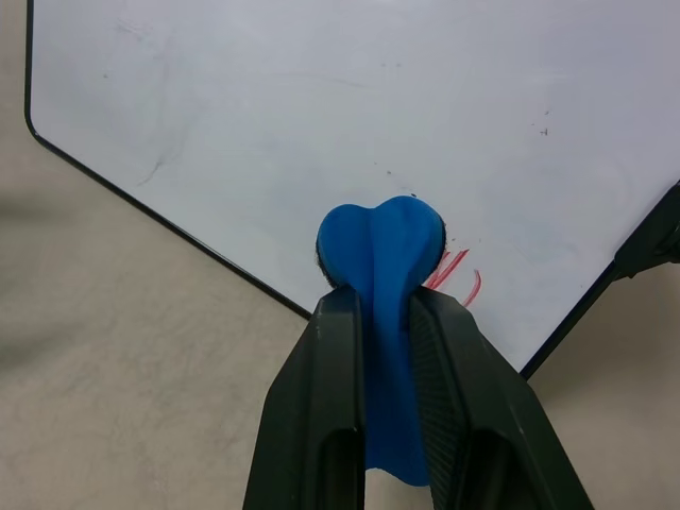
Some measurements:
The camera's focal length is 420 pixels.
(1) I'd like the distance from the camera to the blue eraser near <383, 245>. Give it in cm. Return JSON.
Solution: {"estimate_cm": 9.7}
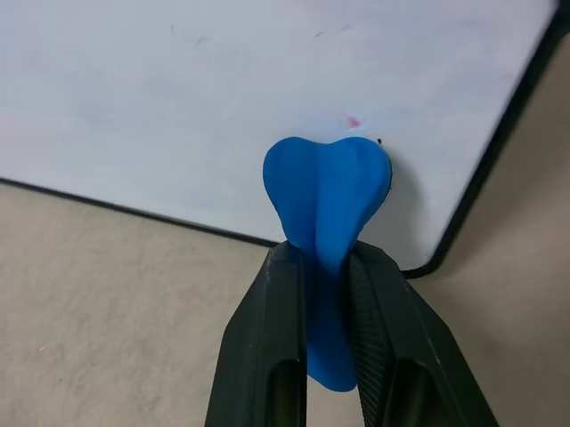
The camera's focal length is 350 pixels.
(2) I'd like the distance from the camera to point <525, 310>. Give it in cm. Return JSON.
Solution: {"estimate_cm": 12.3}
